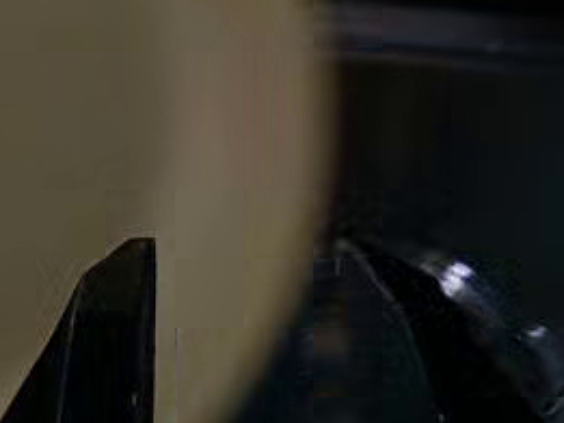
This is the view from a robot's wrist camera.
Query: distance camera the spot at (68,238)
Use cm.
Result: Roughly 20 cm from the viewpoint.
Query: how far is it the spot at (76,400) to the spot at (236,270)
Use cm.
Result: 12 cm or so.
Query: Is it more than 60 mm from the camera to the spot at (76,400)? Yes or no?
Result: Yes.
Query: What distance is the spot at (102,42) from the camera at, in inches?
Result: The spot at (102,42) sits about 8 in away.
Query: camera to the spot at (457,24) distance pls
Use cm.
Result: Somewhere near 46 cm.
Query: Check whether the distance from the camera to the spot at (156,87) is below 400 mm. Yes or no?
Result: Yes.
